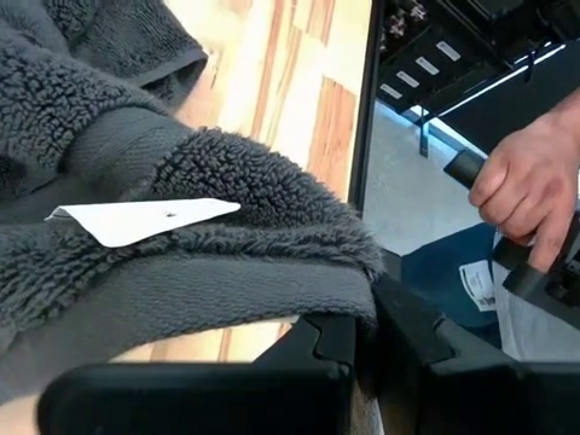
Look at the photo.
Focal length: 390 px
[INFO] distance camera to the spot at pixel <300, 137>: 37cm
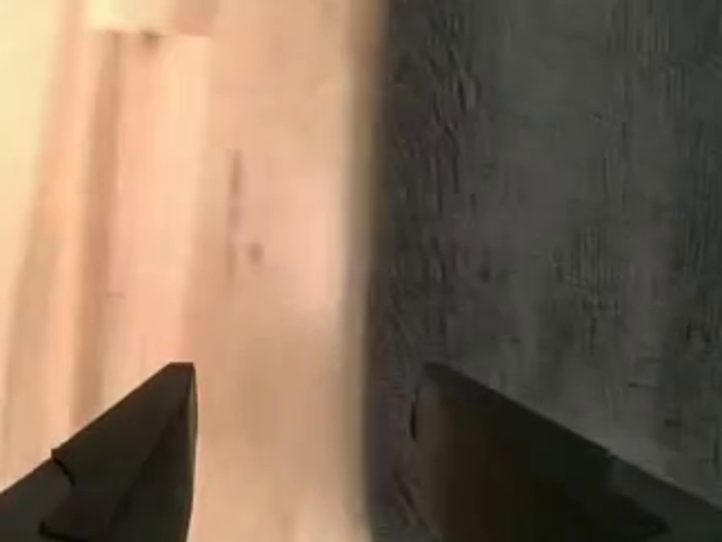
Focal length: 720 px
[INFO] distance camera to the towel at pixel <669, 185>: 25cm
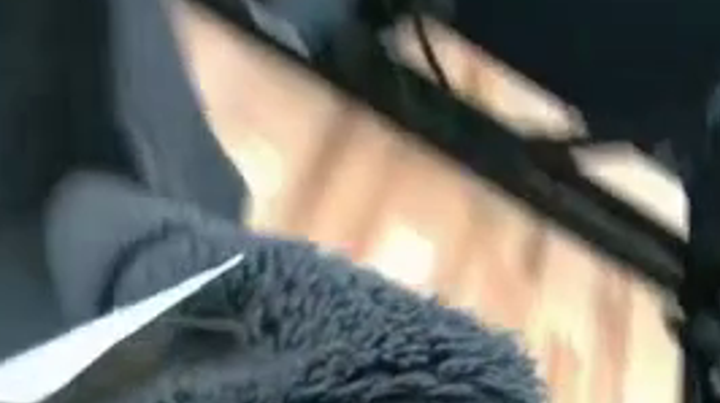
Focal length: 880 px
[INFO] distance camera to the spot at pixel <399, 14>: 70cm
